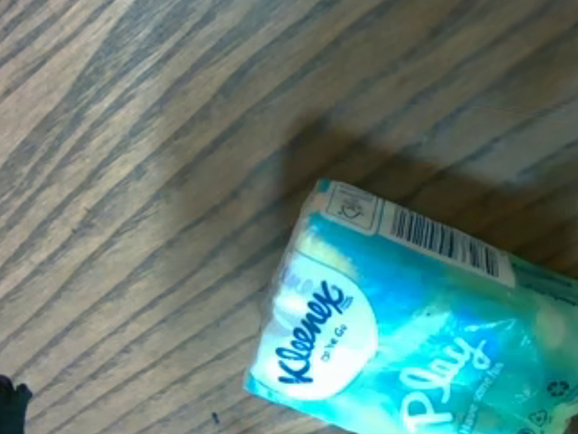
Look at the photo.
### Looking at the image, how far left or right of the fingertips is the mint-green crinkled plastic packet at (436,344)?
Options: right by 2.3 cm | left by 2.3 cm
right by 2.3 cm

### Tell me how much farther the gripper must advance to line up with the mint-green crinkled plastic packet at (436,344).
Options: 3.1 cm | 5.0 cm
3.1 cm

